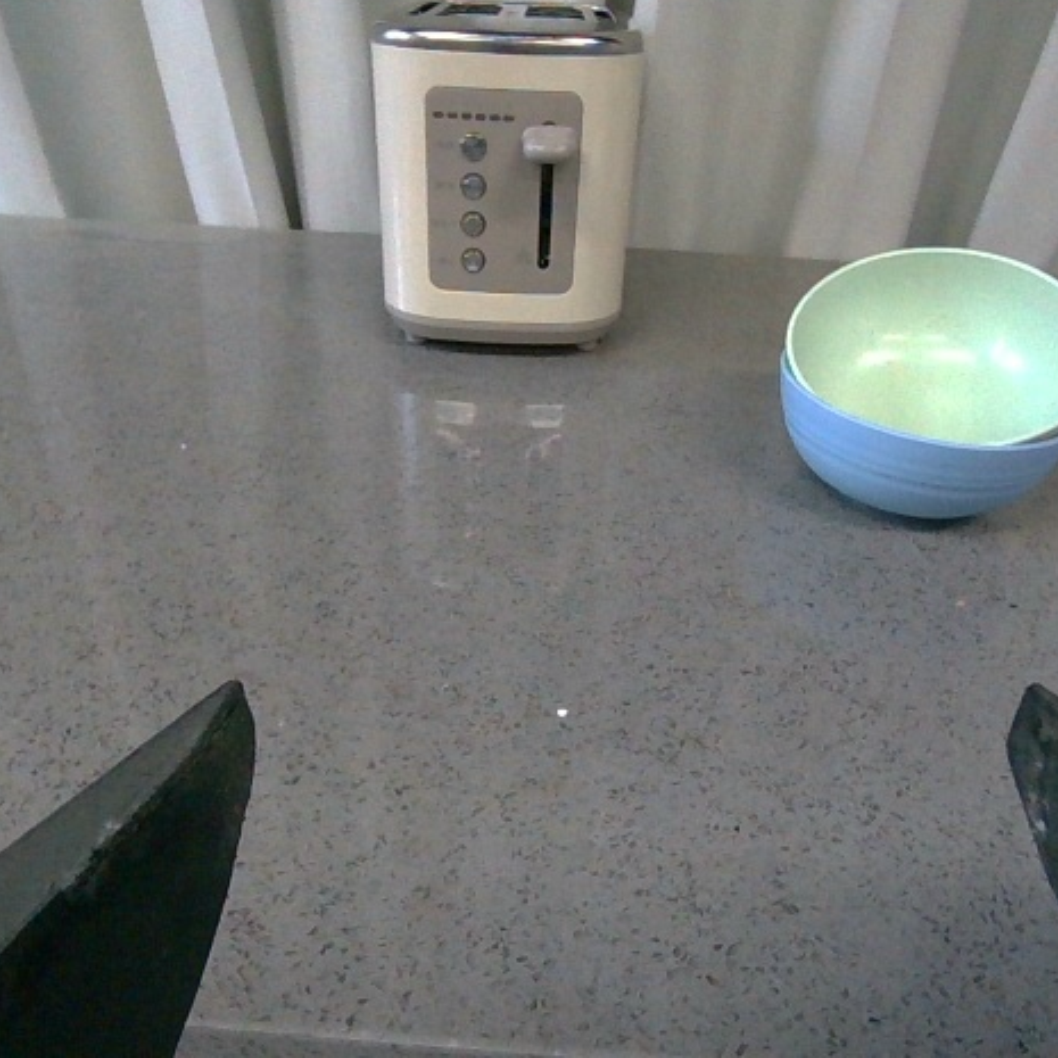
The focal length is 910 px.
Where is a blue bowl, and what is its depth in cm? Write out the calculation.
Pixel: (886, 467)
Edges: (786, 424), (1044, 475)
Size in pixels = √((1044 - 786)² + (475 - 424)²) = 263 px
Actual size ≈ 10.9 cm
Depth = focal length × actual size / size in pixels = 910 × 10.9 / 263 = 37.7 cm
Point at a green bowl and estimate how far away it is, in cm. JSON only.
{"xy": [961, 346], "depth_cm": 44.8}
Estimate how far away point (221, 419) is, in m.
0.483
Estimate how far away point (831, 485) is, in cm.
41.8
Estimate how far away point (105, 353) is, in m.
0.554
